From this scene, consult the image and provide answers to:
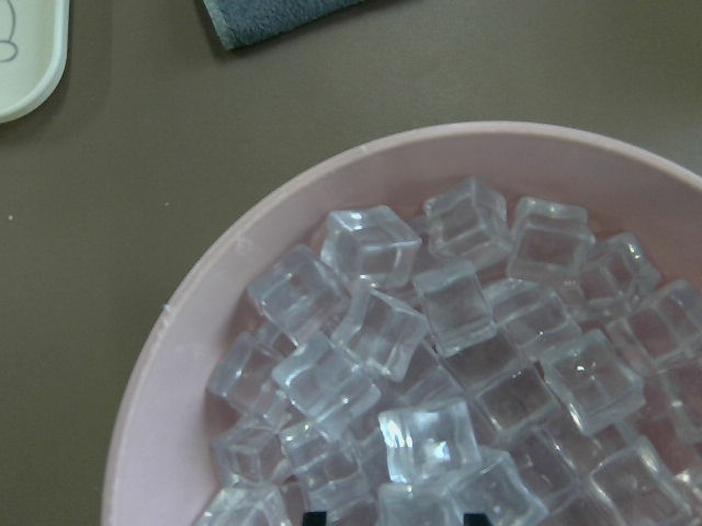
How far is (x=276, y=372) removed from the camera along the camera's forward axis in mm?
163

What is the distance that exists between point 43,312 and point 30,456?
6.4 cm

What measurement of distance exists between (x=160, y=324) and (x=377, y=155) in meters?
0.072

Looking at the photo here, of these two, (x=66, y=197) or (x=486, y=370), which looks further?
(x=66, y=197)

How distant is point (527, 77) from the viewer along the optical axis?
246mm

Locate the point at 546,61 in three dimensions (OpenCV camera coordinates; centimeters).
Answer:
(9.5, -9.7, 24.7)

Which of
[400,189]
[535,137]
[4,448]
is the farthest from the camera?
[4,448]

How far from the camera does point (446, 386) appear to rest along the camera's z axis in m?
0.169

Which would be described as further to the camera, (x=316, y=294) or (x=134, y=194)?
(x=134, y=194)

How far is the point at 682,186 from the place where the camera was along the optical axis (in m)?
0.135

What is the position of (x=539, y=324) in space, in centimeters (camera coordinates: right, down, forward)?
(6.2, 2.1, 16.8)

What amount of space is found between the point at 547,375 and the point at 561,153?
73 mm

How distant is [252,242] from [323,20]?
0.162 m

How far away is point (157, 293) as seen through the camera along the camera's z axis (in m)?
0.234

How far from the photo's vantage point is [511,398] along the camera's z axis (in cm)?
16.9

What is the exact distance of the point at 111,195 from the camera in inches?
9.53

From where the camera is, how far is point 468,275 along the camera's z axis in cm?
16.6

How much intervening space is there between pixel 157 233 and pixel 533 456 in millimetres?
184

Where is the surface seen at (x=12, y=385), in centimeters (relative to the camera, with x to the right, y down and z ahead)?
(-15.4, 5.6, 22.9)

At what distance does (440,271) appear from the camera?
0.547 feet

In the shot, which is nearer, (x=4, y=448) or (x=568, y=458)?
(x=568, y=458)

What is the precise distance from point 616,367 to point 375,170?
0.102m

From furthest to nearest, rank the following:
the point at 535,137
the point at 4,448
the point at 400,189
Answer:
the point at 4,448
the point at 400,189
the point at 535,137
